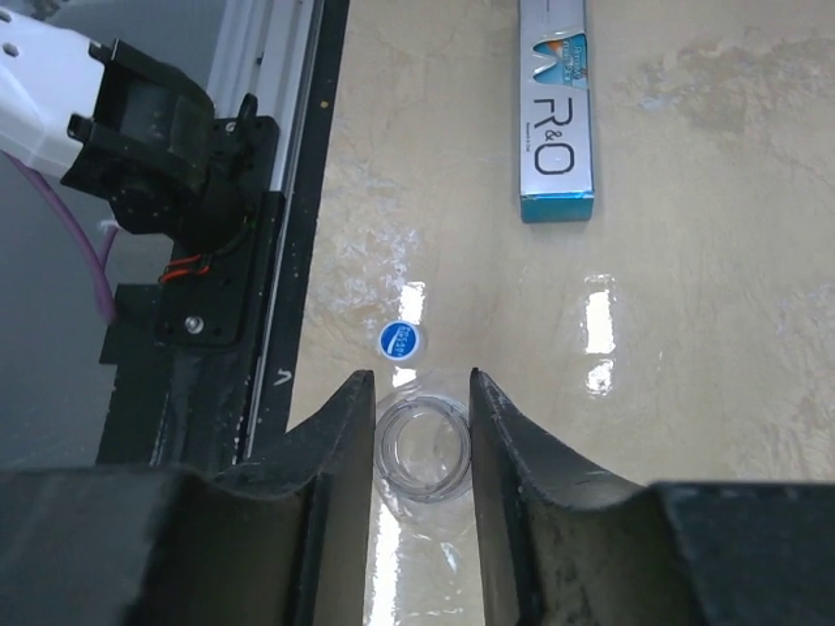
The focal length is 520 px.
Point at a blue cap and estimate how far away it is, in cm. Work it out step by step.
Position in the image: (398, 342)
Endpoints: (379, 341), (420, 341)
Size in pixels = 420 - 379 = 41 px
Physical size: about 2.9 cm
Distance = focal length * physical size / size in pixels = 520 * 2.9 / 41 = 36.8 cm
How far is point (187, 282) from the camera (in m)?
0.396
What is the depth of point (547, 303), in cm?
35.5
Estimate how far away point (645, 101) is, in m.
0.386
